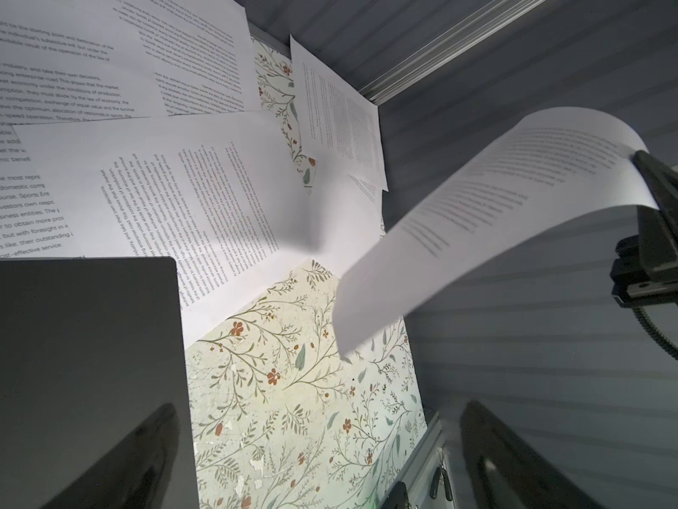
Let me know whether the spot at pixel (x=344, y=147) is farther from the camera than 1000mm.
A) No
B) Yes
A) No
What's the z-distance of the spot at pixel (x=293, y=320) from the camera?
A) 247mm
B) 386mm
B) 386mm
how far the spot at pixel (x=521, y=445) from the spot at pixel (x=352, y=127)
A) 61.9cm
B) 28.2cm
A) 61.9cm
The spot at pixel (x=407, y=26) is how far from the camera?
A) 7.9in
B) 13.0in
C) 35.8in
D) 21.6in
D) 21.6in
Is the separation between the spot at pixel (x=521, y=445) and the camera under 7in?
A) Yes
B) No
A) Yes
